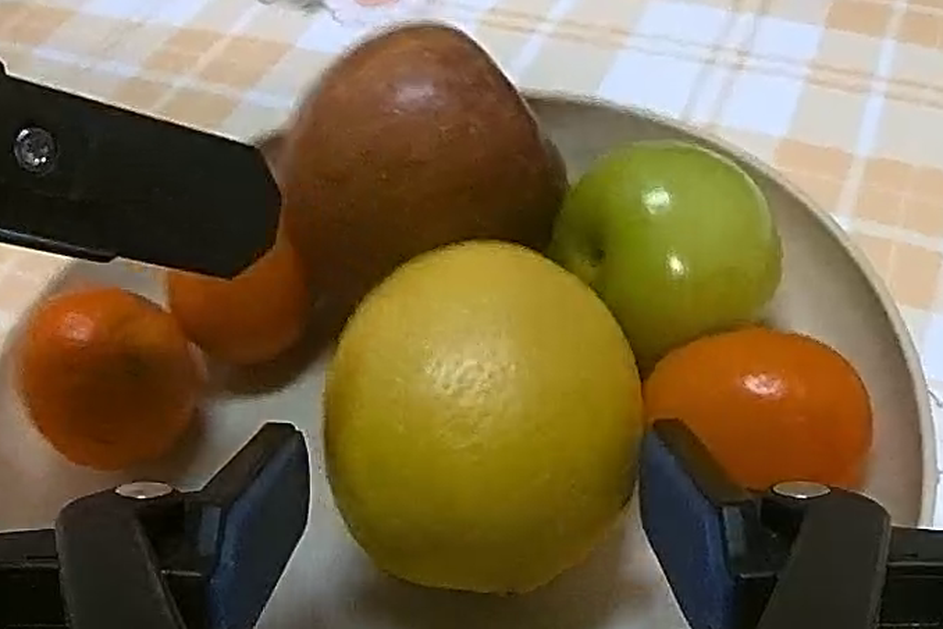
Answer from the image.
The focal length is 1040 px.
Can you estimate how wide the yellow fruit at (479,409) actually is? Approx. 5.1 centimetres
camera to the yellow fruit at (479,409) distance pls Approx. 15.4 centimetres
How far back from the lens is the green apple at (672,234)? Approx. 19.1 centimetres
